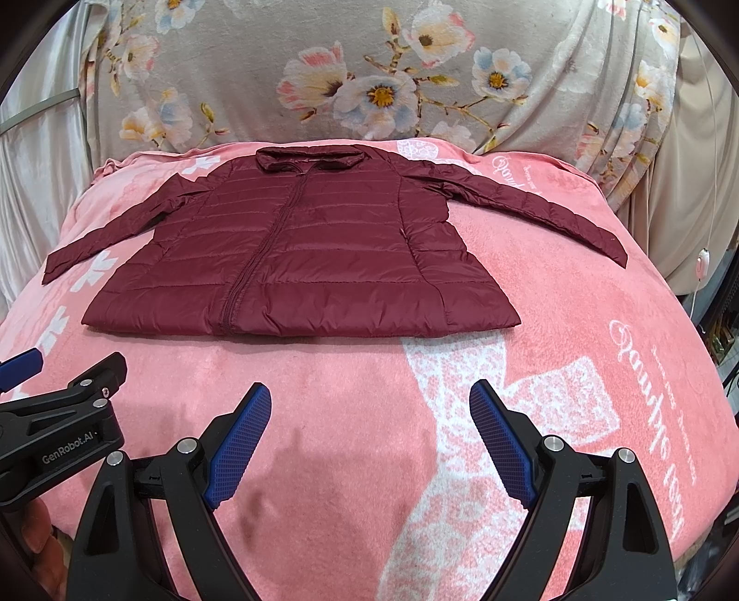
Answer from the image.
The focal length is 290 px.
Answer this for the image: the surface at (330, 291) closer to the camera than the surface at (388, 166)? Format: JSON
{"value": true}
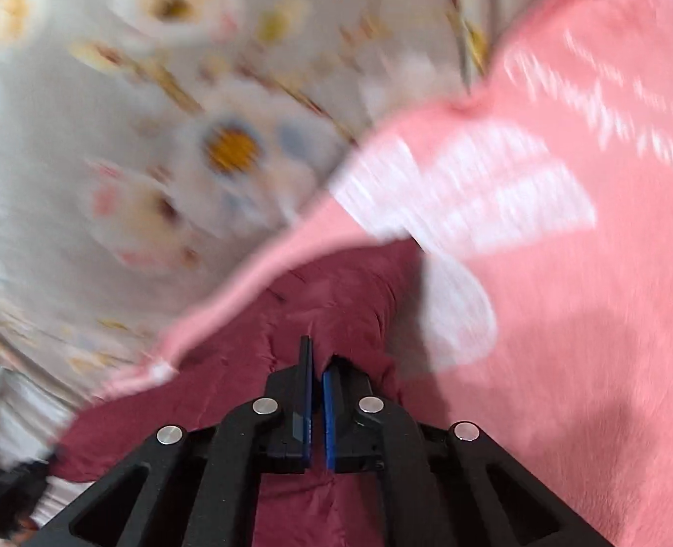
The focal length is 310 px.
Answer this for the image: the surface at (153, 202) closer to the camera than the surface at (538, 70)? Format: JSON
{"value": false}
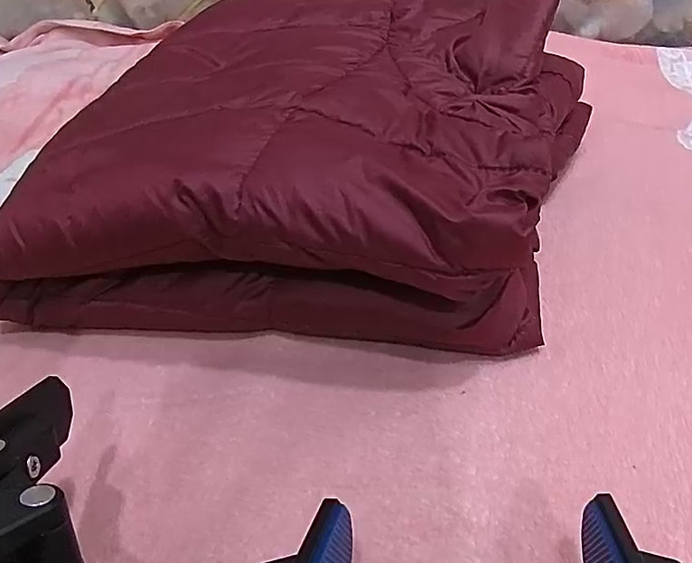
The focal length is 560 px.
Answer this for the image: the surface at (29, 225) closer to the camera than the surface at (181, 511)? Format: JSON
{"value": false}
